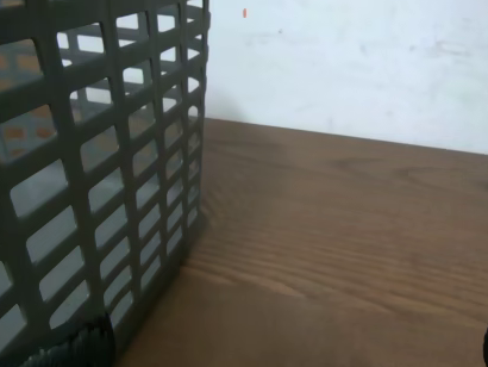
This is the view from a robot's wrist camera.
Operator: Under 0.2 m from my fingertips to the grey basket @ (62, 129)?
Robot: yes
